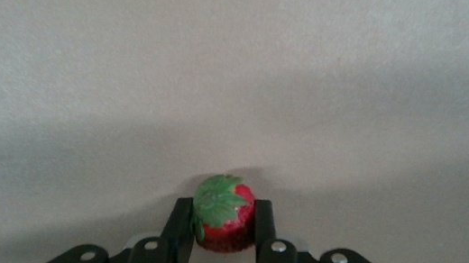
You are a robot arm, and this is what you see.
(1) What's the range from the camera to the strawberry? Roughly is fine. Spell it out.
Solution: Fourteen centimetres
